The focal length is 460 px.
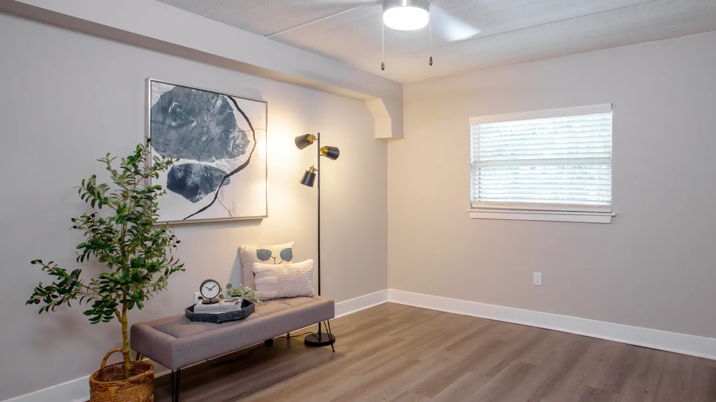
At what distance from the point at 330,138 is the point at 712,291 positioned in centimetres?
350

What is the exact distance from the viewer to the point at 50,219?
9.17 feet

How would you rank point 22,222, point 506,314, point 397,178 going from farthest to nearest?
1. point 397,178
2. point 506,314
3. point 22,222

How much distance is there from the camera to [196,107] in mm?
3464

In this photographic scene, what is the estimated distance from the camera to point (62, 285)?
2488mm

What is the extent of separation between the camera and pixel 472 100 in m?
4.71

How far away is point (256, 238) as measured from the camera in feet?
13.0

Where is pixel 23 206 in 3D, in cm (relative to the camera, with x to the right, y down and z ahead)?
(-187, 3, 270)

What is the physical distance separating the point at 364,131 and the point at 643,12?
110 inches

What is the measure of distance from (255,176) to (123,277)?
1524mm

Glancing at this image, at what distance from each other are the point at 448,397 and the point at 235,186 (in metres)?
2.23

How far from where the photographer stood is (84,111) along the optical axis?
2.94 m

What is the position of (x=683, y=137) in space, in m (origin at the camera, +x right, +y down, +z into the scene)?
(2.56, -0.50, 3.51)

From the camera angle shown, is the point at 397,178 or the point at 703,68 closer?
the point at 703,68

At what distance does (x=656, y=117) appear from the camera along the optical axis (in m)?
3.63

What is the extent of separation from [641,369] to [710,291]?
87 centimetres

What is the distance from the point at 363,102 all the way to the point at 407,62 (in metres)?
0.84

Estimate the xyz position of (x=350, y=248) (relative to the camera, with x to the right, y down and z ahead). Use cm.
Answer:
(-7, 50, 487)

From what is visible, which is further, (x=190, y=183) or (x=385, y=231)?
(x=385, y=231)

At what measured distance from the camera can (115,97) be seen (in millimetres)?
3079

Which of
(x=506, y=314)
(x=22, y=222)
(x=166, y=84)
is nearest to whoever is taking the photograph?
(x=22, y=222)

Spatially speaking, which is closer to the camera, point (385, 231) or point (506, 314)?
point (506, 314)

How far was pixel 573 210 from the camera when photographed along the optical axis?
159 inches
